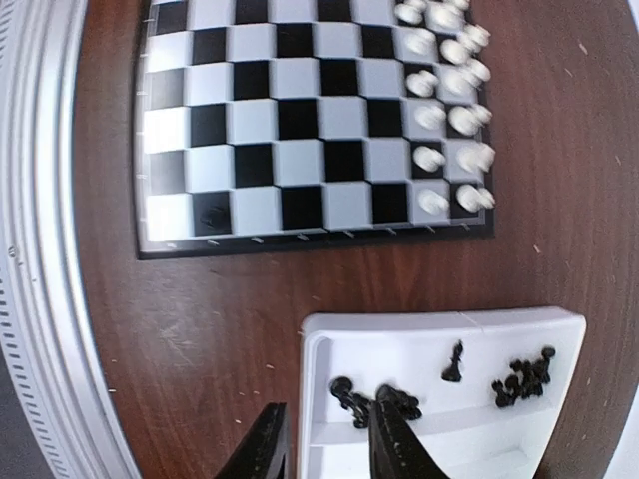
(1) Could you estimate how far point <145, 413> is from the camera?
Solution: Approximately 250 millimeters.
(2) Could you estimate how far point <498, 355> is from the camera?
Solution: Approximately 284 millimeters.
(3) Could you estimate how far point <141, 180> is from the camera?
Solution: Approximately 217 millimeters.
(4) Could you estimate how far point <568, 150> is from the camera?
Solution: Approximately 279 millimeters.
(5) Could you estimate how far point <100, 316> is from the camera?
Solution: Approximately 237 millimeters.
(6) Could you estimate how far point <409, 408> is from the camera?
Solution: Approximately 268 millimeters.
